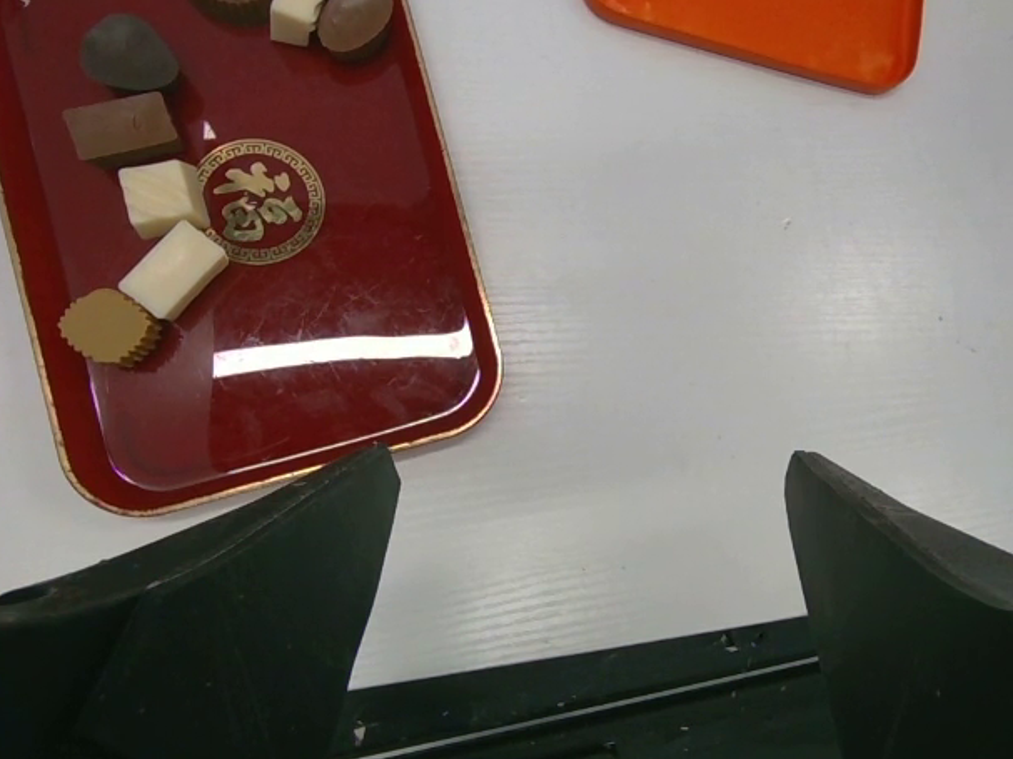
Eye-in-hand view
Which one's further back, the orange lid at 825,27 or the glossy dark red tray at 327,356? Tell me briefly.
The orange lid is deeper.
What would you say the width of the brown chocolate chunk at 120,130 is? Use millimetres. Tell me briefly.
Close to 25 mm.
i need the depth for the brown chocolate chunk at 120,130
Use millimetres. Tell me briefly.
283 mm, roughly.
